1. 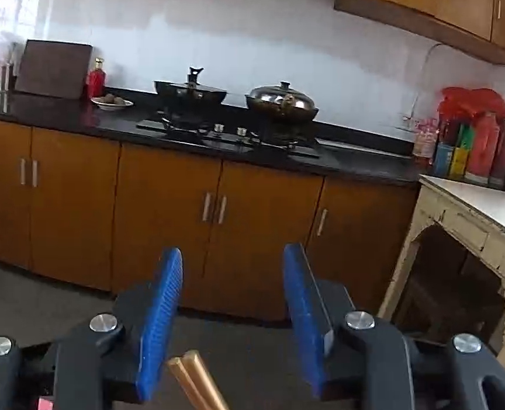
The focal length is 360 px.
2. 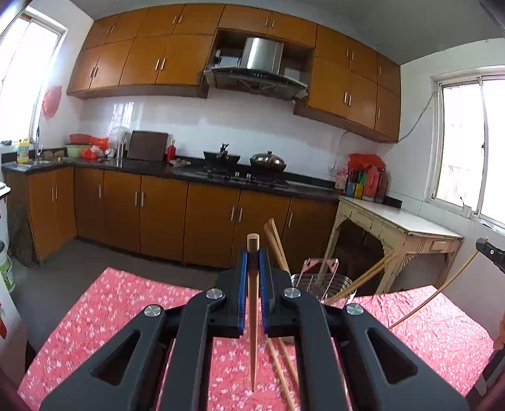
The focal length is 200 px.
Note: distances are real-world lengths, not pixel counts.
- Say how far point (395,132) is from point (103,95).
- 3.13 m.
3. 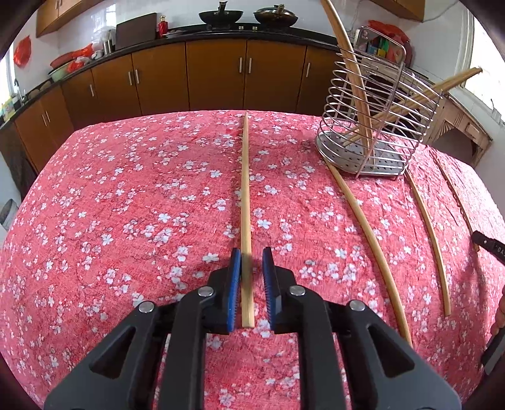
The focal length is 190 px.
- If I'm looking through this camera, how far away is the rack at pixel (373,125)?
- 0.16 m.
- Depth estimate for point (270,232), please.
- 0.14 m.
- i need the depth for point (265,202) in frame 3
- 0.16 m.
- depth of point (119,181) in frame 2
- 1.29 m.
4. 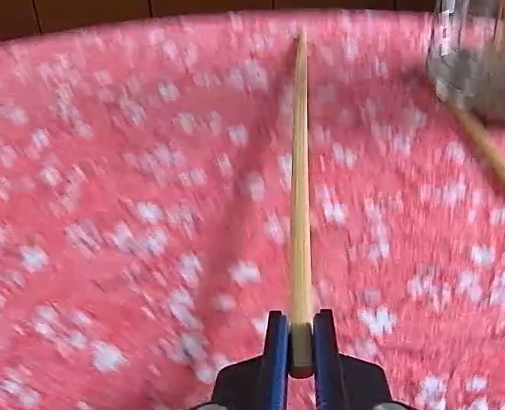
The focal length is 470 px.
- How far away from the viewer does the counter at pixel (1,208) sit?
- 0.21 m.
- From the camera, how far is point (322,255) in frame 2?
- 1.61 m.
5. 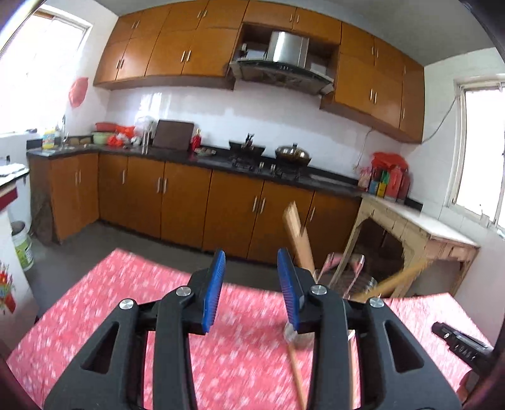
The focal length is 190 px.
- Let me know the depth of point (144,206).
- 1.43 m.
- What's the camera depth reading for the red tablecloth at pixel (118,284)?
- 0.31 m.
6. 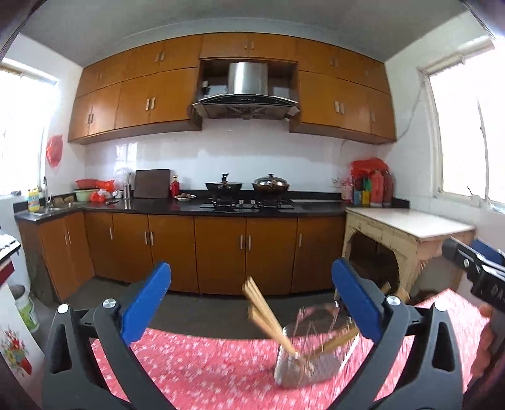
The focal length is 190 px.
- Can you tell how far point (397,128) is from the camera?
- 1.49 m.
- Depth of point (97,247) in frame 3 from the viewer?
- 0.12 m.
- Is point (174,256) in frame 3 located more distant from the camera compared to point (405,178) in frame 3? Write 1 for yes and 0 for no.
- 0
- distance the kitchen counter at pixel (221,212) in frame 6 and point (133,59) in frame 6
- 1.82 m.
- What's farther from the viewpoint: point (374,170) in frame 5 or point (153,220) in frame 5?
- Point (374,170) in frame 5.
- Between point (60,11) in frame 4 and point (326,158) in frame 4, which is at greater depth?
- Point (60,11) in frame 4.
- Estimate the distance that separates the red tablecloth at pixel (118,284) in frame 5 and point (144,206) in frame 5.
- 1.28 m.
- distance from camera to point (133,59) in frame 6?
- 1.28 m.
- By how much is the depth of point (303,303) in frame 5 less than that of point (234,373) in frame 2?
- 0.18 m.
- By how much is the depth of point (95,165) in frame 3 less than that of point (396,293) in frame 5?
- 0.52 m.
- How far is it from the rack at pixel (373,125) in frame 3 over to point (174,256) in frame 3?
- 0.22 m.
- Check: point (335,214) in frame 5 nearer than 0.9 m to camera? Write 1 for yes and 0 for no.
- 0
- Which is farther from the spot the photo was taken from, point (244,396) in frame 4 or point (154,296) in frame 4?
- Point (154,296) in frame 4.
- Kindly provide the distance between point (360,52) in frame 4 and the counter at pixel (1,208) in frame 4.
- 0.24 m.
